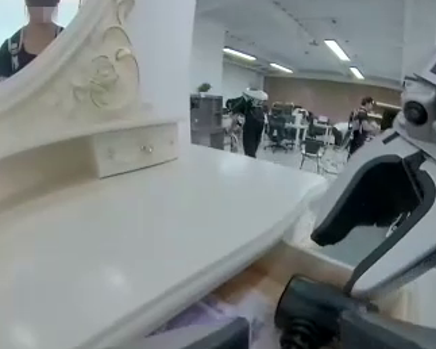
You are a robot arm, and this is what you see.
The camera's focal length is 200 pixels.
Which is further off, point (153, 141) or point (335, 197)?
point (153, 141)
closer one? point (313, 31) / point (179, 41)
point (179, 41)
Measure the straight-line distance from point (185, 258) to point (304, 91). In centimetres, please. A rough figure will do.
538
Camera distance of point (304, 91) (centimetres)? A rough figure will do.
465
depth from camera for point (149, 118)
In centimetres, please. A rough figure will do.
40
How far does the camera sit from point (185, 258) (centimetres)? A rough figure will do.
18
